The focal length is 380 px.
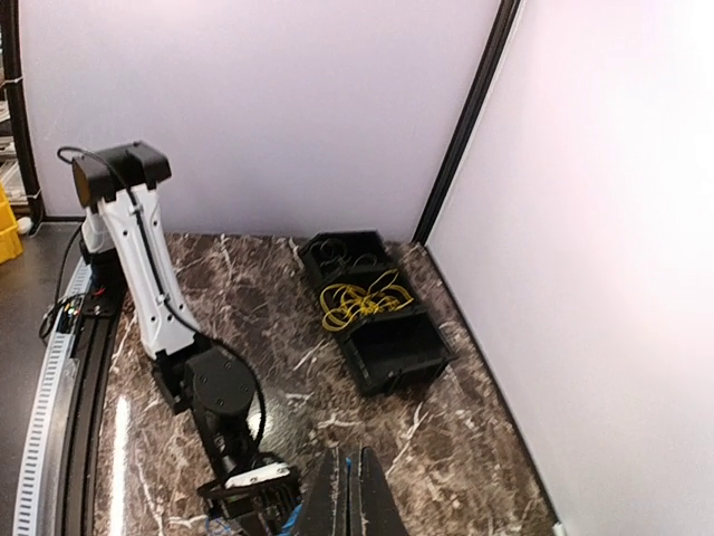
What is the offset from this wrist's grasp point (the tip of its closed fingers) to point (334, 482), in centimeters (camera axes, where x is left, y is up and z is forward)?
(0.3, 0.6, -2.0)

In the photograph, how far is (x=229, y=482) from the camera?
0.306m

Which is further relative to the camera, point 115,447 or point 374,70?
point 374,70

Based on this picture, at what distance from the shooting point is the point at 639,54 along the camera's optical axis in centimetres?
39.6

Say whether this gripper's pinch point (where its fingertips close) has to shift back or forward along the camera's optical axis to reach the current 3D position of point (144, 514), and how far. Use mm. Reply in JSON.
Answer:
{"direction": "forward", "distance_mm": 298}

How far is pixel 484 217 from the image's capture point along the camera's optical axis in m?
0.806

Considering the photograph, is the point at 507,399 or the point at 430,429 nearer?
the point at 430,429

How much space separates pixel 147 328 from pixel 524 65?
0.801m

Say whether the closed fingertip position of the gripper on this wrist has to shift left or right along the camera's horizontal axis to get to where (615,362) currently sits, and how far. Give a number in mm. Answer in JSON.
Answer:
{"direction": "right", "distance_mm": 408}

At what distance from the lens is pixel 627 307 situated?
0.458 m

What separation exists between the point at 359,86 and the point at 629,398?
0.762 metres

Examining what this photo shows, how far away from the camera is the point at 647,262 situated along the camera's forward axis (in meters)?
0.426

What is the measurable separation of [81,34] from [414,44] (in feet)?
2.231

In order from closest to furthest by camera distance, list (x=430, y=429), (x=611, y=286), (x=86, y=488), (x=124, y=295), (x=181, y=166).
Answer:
(x=86, y=488), (x=611, y=286), (x=430, y=429), (x=124, y=295), (x=181, y=166)

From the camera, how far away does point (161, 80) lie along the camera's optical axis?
63.9cm

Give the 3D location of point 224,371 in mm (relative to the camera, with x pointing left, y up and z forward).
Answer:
(111, -93, 329)

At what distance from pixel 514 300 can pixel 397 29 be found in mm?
599

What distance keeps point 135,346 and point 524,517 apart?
28.42 inches

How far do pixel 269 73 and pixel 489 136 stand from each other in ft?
1.615

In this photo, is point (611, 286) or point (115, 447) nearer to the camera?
point (115, 447)

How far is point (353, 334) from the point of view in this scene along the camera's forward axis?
0.661 m

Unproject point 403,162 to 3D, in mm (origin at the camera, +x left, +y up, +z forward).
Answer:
(-139, 260, 904)

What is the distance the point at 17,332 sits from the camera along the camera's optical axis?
0.515 m

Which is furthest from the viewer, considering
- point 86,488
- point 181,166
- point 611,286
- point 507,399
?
point 181,166

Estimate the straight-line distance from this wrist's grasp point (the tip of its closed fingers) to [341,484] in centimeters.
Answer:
2.1

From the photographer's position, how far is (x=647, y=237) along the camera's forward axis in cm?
42.6

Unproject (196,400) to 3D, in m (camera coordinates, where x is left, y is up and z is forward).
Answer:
(0.131, -0.115, 0.306)
